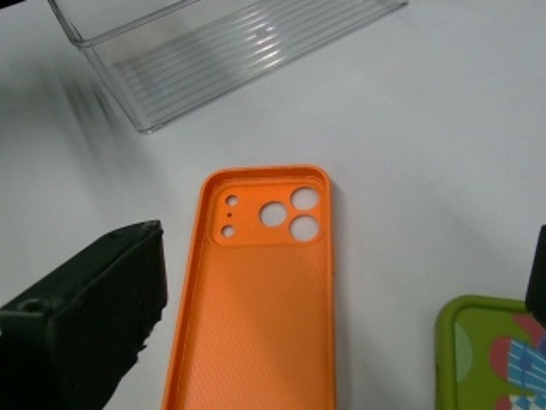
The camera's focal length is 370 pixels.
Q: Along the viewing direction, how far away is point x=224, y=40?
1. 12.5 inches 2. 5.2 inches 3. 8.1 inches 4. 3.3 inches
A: 1
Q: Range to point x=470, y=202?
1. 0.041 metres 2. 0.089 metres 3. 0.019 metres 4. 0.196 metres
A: 4
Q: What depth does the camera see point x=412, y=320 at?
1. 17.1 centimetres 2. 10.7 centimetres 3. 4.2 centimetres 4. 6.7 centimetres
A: 1
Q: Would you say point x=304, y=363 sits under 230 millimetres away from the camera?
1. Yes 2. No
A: 1
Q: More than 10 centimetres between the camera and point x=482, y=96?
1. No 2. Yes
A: 2
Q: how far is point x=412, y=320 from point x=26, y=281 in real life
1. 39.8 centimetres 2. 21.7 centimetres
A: 2
